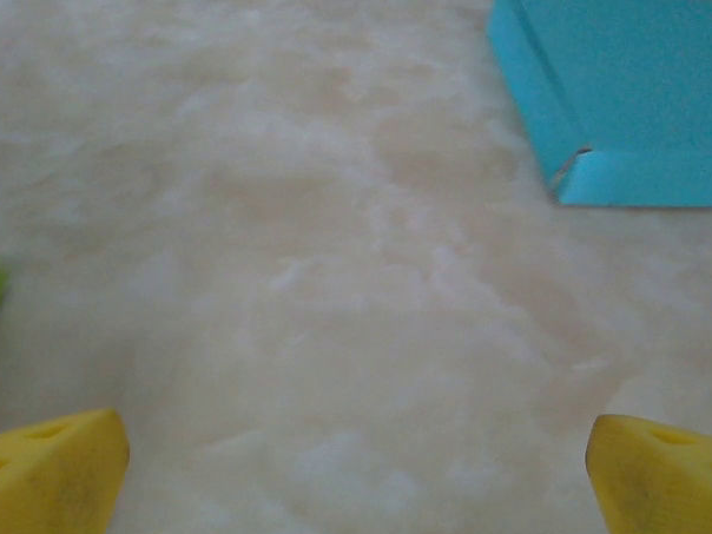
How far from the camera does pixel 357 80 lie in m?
0.25

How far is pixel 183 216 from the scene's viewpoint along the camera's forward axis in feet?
0.62

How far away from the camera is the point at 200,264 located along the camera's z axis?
17.7 cm

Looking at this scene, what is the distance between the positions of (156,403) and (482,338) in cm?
11.6

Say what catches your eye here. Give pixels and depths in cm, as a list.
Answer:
- blue box (625,86): 22.0 cm

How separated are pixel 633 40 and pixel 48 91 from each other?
11.63 inches

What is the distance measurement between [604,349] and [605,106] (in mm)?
112

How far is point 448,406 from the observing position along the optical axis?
15.8cm

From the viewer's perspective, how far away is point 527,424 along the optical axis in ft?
0.52

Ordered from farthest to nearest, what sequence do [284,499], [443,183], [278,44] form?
[278,44], [443,183], [284,499]

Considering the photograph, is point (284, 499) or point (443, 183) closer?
point (284, 499)

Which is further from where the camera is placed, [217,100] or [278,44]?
[278,44]

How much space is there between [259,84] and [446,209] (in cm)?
11.6

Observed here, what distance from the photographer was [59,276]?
0.549 feet

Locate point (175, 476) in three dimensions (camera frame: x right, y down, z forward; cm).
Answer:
(-5.4, 6.3, 13.7)

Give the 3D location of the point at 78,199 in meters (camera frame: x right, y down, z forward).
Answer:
(-0.113, -0.027, 0.186)

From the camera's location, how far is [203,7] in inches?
10.58

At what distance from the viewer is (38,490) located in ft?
0.23
